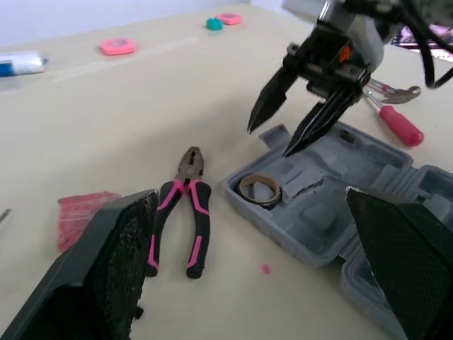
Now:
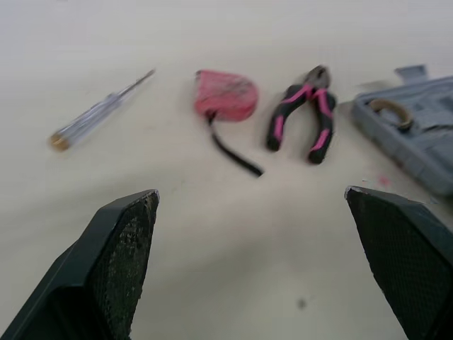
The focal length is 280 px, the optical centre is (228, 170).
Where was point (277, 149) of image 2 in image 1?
[156, 273]
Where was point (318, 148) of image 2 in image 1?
[193, 264]
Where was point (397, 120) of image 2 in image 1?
[268, 193]
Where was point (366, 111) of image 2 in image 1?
[236, 196]
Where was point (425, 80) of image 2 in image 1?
[288, 138]
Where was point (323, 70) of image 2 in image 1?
[195, 152]
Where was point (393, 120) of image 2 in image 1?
[264, 196]
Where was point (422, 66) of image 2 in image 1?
[282, 126]
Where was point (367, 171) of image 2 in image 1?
[249, 265]
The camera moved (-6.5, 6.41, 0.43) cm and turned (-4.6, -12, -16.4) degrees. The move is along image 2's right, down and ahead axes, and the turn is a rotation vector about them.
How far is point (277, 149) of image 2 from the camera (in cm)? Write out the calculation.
Same point in image 1: (156, 273)
Lens distortion: small
Without the rotation = (156, 273) rotated by (4.6, 12, 16.4) degrees = (195, 230)
Parallax in x = 195 - 277 = -82 px
Pixels from centre = 195 - 228 = -33 px
Depth = (focal length × move right - pixels from centre × move ahead) / parallax = (280 × (-6.5) - (-33) × 0.43) / (-82) = (-1820 - (-14.19)) / (-82) = -1805.81 / (-82) = 22.0 cm
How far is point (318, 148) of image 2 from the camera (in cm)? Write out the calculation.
Same point in image 1: (193, 264)
Lens distortion: small
Without the rotation = (193, 264) rotated by (4.6, 12, 16.4) degrees = (230, 234)
Parallax in x = 230 - 318 = -88 px
Pixels from centre = 230 - 228 = 2 px
Depth = (focal length × move right - pixels from centre × move ahead) / parallax = (280 × (-6.5) - 2 × 0.43) / (-88) = (-1820 - 0.86) / (-88) = -1820.86 / (-88) = 20.7 cm
